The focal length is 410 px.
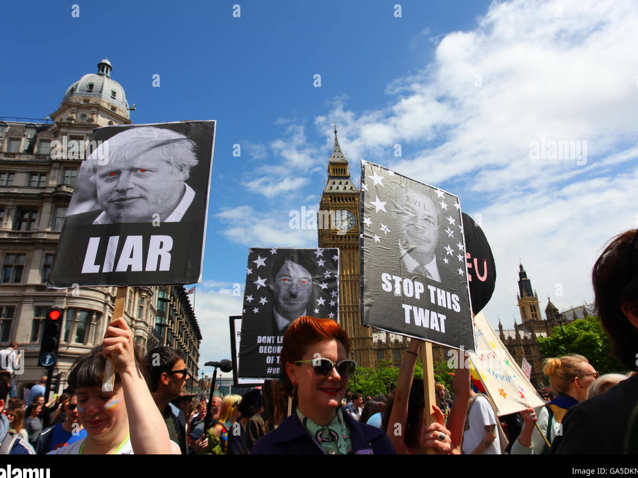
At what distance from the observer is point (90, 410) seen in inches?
92.1

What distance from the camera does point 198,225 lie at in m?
3.08

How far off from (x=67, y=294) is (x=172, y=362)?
90.0 ft

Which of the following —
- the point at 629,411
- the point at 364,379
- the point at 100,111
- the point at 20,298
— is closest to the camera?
the point at 629,411

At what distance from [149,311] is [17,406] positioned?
36.3m

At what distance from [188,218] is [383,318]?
5.62 ft

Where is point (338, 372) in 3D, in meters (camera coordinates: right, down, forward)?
(0.11, 0.74, 2.21)

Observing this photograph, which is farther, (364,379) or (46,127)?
(364,379)

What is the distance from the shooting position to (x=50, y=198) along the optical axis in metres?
30.1

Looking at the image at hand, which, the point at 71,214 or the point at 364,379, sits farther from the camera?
the point at 364,379

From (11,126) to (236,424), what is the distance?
41469 mm

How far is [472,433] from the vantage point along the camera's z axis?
4123 mm

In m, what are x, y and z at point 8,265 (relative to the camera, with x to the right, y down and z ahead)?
(-21.80, 1.86, 28.42)

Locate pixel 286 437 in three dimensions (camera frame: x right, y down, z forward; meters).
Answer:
(-0.16, 0.97, 1.96)

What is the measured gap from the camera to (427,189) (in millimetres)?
4141

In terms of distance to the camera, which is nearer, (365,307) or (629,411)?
(629,411)

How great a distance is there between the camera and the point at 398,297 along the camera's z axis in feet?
11.2

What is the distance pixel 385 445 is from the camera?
215 cm

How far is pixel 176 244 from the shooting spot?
301 cm

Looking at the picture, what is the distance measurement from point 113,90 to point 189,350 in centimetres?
5383

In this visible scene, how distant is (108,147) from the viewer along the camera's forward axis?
11.4 ft

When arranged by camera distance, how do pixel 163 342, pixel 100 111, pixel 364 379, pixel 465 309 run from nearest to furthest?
pixel 465 309 → pixel 100 111 → pixel 163 342 → pixel 364 379

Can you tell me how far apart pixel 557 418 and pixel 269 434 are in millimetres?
3559
